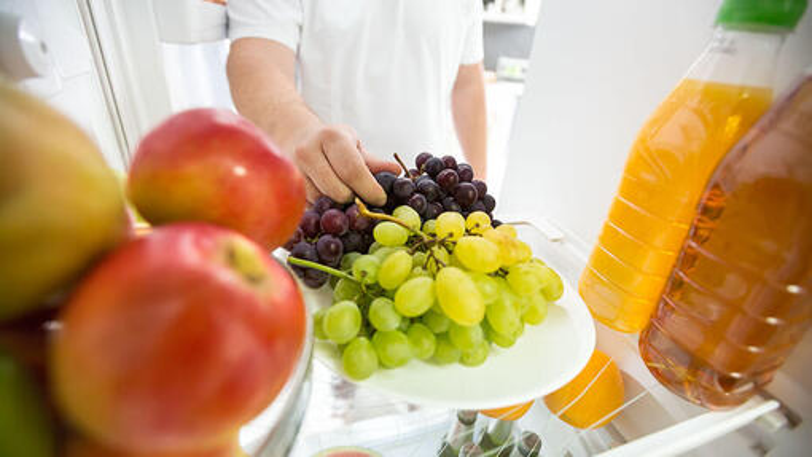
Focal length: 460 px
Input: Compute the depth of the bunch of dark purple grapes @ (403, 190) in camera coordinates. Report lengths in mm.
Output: About 373 mm
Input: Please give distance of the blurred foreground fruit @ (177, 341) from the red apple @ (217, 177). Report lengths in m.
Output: About 0.079 m
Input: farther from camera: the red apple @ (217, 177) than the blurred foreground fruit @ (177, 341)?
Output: Yep
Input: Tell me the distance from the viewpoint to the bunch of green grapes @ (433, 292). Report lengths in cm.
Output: About 29.7 cm
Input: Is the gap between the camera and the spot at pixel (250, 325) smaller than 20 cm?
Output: Yep
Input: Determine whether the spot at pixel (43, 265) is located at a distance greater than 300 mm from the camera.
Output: Nope
